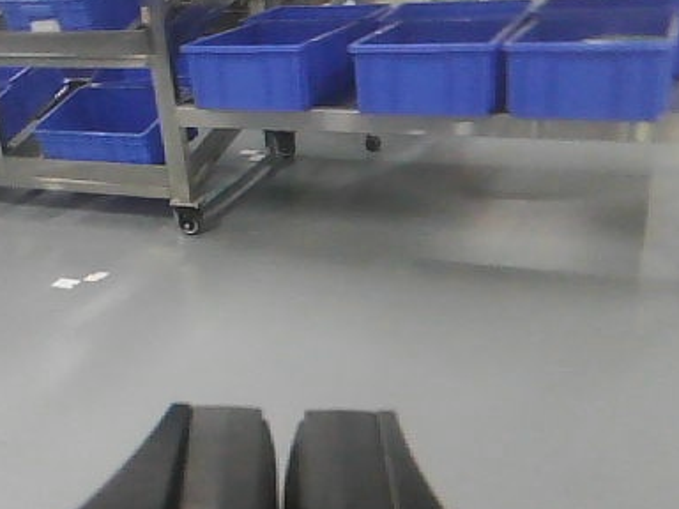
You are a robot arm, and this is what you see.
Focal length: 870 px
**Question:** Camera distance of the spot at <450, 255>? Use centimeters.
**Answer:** Close to 232 cm.

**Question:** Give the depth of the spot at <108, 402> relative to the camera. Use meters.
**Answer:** The depth is 1.81 m.

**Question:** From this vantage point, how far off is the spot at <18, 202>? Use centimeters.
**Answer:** The camera is 289 cm from the spot at <18, 202>.

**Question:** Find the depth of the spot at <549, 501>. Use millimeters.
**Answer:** About 1488 mm.

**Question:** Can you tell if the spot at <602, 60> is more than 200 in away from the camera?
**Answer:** nope

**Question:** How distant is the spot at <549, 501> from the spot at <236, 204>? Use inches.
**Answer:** 61 in

